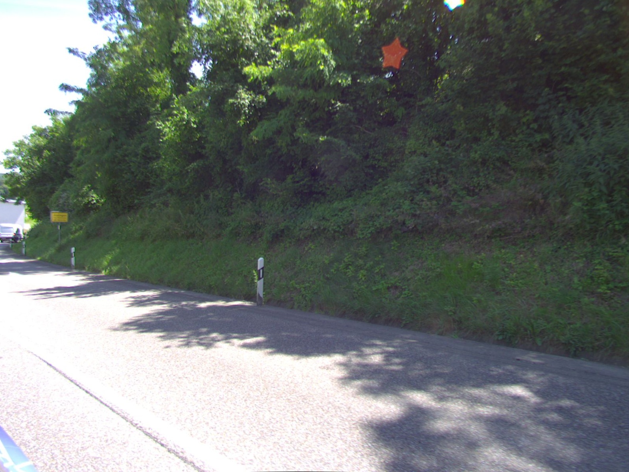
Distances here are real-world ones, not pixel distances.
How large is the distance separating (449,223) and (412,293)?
176cm

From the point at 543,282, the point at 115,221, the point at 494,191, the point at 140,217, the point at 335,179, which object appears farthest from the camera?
the point at 115,221

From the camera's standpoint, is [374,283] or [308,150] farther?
[308,150]

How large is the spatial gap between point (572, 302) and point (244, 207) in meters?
10.8

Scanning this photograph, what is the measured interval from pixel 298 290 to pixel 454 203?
389 centimetres

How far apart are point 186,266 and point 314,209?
4.81 m

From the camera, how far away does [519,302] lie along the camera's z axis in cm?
599

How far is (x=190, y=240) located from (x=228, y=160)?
333 cm

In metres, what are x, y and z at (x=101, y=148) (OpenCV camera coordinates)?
(-12.58, -4.99, 22.78)

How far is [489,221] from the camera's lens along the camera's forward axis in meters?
7.26

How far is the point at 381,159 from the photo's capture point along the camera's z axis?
10894 mm

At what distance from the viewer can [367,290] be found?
7694 mm

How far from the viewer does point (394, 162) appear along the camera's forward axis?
11045 millimetres

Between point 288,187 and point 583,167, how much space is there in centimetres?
829

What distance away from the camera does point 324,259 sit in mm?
9376

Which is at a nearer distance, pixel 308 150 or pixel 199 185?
pixel 308 150

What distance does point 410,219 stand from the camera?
322 inches

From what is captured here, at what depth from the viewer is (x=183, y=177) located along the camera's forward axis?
16626mm

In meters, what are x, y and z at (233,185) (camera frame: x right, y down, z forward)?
(-3.24, -1.94, 15.50)

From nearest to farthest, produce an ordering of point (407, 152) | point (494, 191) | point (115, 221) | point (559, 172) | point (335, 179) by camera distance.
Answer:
point (559, 172)
point (494, 191)
point (407, 152)
point (335, 179)
point (115, 221)

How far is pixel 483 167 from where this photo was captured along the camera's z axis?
855 centimetres

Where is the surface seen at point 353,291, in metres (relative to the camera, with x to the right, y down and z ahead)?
(0.78, 1.08, 7.93)

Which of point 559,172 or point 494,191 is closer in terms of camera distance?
point 559,172
